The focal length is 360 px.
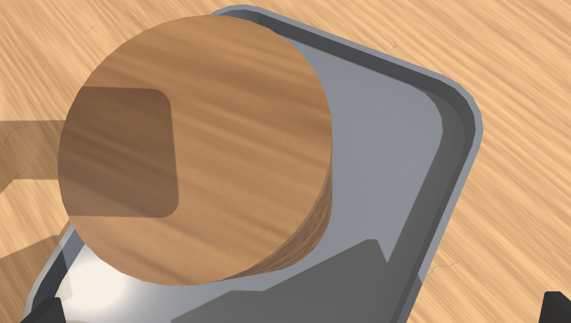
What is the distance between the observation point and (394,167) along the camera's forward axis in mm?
136

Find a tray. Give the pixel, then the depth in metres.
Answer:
(374,218), 0.132 metres

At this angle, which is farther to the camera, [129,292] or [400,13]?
[400,13]

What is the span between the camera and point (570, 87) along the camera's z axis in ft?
0.456

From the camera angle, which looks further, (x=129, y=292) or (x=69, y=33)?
(x=69, y=33)

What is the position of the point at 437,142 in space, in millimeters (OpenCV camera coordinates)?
(58, -7, 137)

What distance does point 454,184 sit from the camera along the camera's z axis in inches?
4.84

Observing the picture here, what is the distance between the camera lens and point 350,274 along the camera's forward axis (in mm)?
128

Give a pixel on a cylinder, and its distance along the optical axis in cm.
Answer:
(199, 154), 6.6 cm

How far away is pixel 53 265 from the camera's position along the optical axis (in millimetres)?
132

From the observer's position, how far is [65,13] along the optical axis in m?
0.180

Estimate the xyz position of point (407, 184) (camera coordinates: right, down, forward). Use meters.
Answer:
(0.045, 0.009, 0.134)

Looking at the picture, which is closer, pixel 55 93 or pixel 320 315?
pixel 320 315

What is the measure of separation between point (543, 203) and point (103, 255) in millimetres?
141

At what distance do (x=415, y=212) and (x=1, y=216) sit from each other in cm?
17.1

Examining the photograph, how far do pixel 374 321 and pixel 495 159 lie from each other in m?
0.075

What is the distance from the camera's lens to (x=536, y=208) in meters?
0.129

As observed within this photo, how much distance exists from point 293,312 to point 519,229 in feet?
0.280

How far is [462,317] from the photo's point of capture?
0.402 ft
